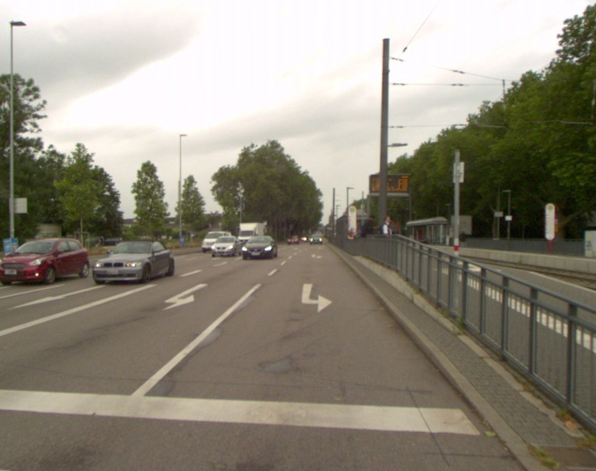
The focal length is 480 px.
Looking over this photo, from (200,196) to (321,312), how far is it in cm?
4914

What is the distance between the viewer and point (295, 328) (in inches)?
340

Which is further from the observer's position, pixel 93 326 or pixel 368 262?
pixel 368 262

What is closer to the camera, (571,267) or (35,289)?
(35,289)

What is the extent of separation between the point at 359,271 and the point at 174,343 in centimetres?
1240

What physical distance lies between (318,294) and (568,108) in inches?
1539

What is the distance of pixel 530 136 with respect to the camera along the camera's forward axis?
4991cm

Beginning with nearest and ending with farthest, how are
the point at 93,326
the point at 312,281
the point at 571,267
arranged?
the point at 93,326
the point at 312,281
the point at 571,267

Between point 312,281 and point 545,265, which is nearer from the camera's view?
point 312,281

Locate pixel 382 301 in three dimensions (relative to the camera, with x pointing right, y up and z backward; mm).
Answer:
(1830, -1504, -11268)

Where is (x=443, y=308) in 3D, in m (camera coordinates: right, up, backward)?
(2.23, -1.16, -7.96)

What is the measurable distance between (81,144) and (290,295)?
25.5 m

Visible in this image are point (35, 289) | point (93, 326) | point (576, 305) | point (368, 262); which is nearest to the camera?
point (93, 326)

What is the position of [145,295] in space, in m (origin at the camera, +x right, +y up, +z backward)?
(-4.15, -1.64, -12.61)

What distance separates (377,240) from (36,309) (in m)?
10.6

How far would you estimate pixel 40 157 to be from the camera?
152 ft

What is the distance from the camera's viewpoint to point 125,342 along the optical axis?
726 cm

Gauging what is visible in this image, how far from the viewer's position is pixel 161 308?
420 inches

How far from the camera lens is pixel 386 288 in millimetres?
13236

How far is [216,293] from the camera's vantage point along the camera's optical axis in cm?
1310

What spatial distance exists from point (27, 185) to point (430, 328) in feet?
150

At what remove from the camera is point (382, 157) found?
19086 mm

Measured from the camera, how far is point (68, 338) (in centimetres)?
749
